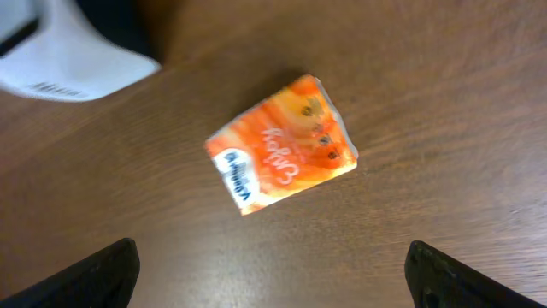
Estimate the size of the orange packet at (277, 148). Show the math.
True size: about 7.6 cm
Opposite edges: (223, 177), (340, 116)
Apparent size = sqrt((340 - 223)^2 + (177 - 116)^2) = 132 px
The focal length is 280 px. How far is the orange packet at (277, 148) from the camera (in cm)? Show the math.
Distance from the camera = focal length * true size / apparent size = 280 * 7.6 / 132 = 16.1 cm
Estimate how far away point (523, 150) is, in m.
0.134
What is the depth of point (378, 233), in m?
0.169
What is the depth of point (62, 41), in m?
0.145
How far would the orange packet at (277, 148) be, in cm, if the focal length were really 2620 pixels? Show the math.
Distance from the camera = focal length * true size / apparent size = 2620 * 7.6 / 132 = 150.8 cm
